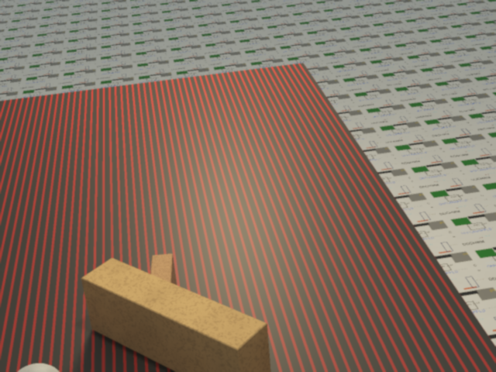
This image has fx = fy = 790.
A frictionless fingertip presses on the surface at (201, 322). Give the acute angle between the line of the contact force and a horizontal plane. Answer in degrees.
90
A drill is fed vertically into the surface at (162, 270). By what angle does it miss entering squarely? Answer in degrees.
0
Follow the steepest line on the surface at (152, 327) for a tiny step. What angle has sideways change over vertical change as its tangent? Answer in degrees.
0
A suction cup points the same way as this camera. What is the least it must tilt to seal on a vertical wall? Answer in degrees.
28
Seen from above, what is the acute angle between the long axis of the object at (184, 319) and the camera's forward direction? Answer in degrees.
50
